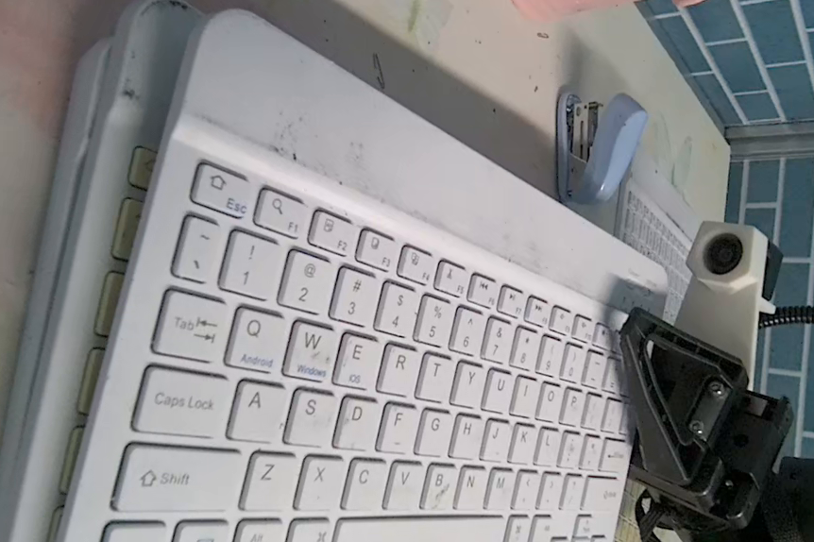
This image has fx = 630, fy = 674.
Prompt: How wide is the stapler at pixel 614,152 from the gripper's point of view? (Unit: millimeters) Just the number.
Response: 45

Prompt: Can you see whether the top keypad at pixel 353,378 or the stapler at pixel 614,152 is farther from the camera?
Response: stapler

